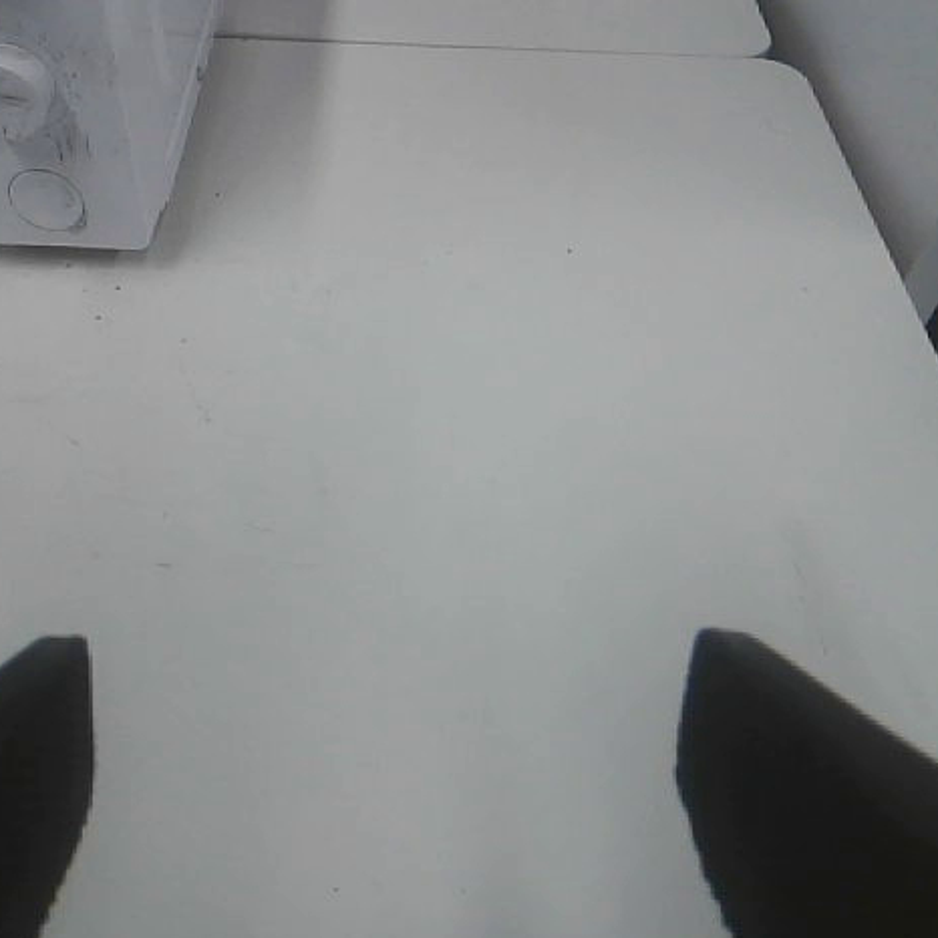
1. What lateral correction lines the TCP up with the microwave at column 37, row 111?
left: 144 mm
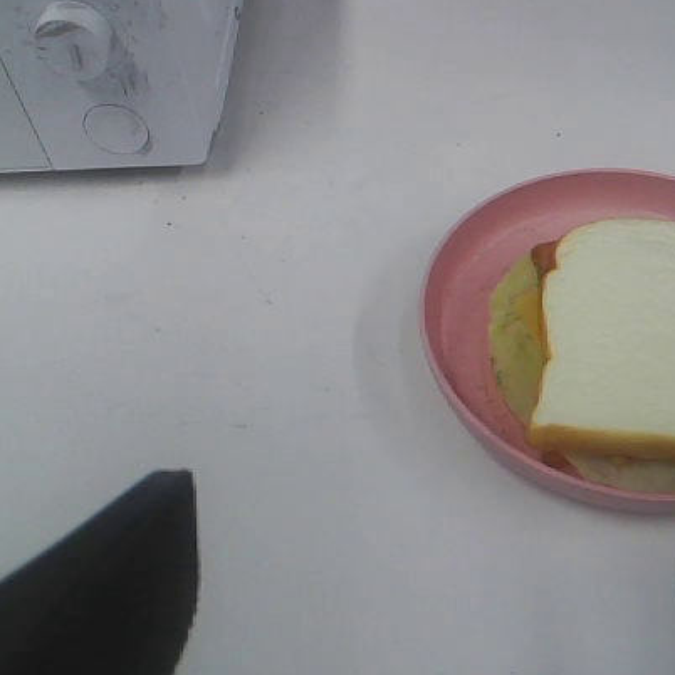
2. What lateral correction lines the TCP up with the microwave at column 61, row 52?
left: 187 mm
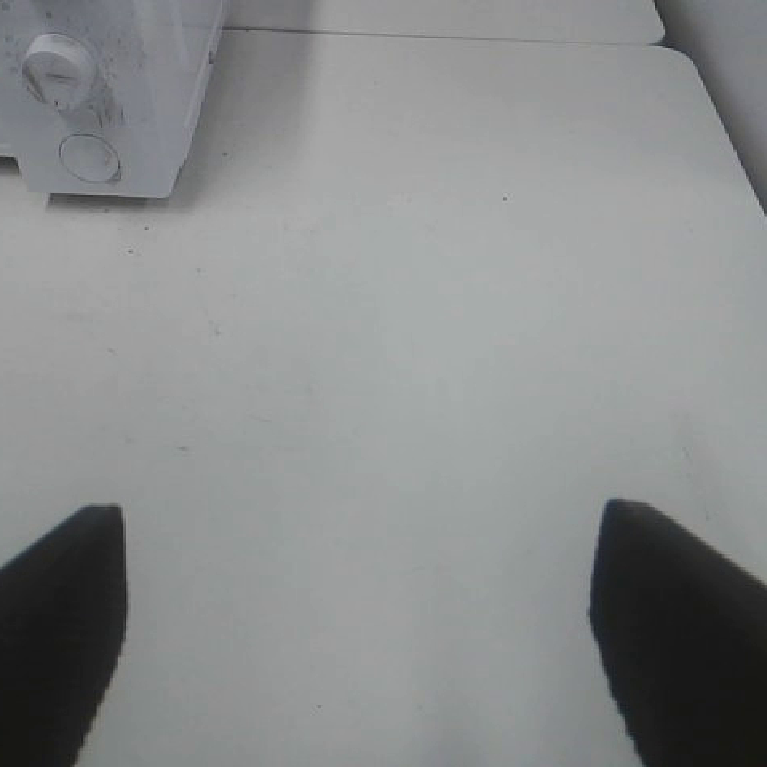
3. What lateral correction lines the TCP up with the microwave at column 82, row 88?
left: 144 mm
